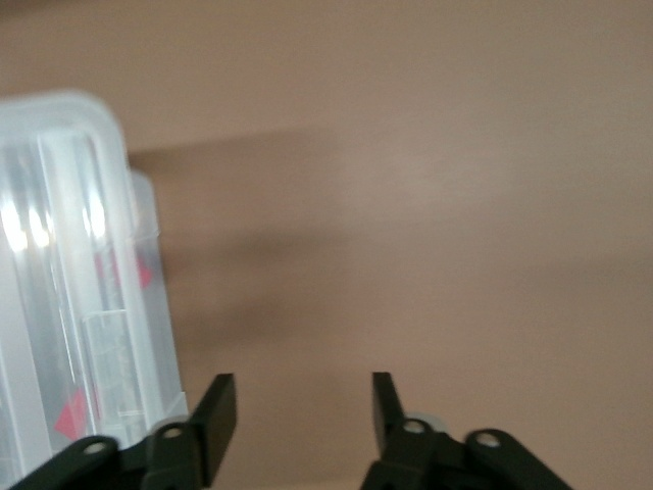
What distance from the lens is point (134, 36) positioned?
44.3cm

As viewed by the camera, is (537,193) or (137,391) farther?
(537,193)

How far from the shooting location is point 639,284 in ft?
1.463

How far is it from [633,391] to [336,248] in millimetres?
384

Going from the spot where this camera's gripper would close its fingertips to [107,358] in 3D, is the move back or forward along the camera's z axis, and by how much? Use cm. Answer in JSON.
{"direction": "forward", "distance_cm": 15.6}

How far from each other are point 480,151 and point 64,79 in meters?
0.481

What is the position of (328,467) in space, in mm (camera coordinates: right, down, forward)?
(-1, 267, 475)

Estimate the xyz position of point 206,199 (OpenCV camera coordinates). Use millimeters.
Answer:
(-142, -55, 458)

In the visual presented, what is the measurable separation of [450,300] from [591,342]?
6.73 inches

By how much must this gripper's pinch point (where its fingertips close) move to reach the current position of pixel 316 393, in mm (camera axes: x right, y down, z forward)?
(-4, 116, 307)

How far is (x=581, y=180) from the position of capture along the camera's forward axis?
0.439 metres

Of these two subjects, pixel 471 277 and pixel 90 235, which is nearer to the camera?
pixel 90 235

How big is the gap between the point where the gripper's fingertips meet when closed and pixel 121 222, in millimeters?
211

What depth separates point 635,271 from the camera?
445 mm

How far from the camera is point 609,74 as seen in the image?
42.8 cm

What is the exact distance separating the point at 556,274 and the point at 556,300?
0.101 ft

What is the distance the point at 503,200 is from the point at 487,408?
0.245m

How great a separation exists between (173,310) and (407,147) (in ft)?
1.090

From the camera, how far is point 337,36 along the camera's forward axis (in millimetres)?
436

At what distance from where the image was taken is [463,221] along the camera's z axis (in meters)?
0.448

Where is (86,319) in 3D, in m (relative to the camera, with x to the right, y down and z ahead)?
(-0.196, 0.059, 0.317)

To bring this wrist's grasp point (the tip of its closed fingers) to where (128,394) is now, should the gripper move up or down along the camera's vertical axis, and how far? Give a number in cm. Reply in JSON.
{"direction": "down", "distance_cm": 6.2}

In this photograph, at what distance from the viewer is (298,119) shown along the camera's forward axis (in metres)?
0.446

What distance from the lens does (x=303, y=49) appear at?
43.8 cm

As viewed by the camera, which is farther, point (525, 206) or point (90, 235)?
point (525, 206)
